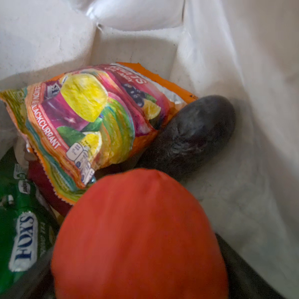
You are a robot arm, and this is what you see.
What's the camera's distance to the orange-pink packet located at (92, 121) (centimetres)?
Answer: 11.6 centimetres
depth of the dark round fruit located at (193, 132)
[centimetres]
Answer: 11.5 centimetres
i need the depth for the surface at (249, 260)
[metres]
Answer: 0.103 metres
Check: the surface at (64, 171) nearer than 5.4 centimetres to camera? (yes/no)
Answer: no
